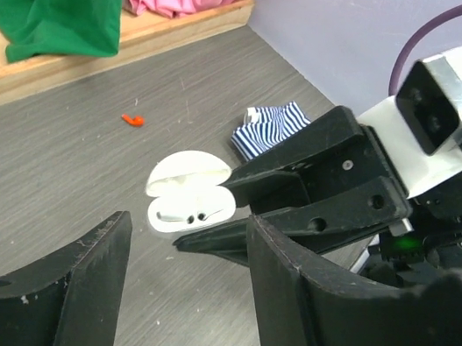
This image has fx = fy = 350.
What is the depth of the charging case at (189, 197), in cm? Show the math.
True size ≈ 4.1 cm
Endpoints: (184, 152), (193, 230)
Apparent size = √((193 - 184)² + (230 - 152)²) = 79 px
Depth = focal length · true size / apparent size = 350 · 4.1 / 79 = 18.2 cm
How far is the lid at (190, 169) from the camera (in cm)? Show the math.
True size ≈ 4.2 cm
Endpoints: (148, 178), (225, 163)
Apparent size = √((225 - 148)² + (178 - 163)²) = 78 px
Depth = focal length · true size / apparent size = 350 · 4.2 / 78 = 18.8 cm
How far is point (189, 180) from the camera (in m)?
0.182
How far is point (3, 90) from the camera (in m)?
0.446
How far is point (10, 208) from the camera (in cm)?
40.3
